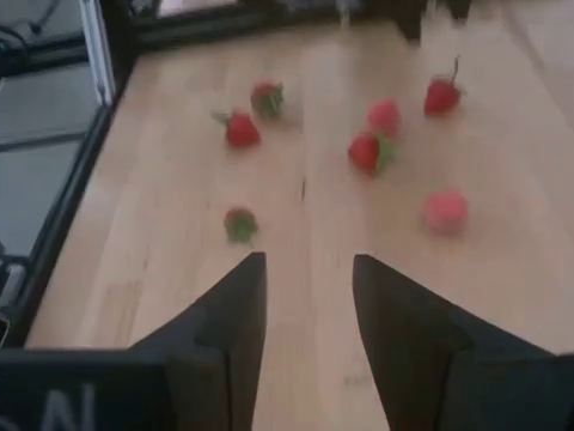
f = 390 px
By my estimate, the point at [405, 226] is 0.311 m from the camera.
The point at [214, 266] appears at a camera distance of 0.318 m.
The camera depth at the point at [285, 110] is 0.425 m.
Of the point at [413, 286] and the point at [107, 290], the one farther from the camera is the point at [107, 290].
The distance of the point at [413, 286] from the point at [405, 226] is about 0.238 m.
Measured from the camera, the point at [145, 141] is 0.433 m away.
The image puts the point at [32, 321] at a depth of 0.315 m.
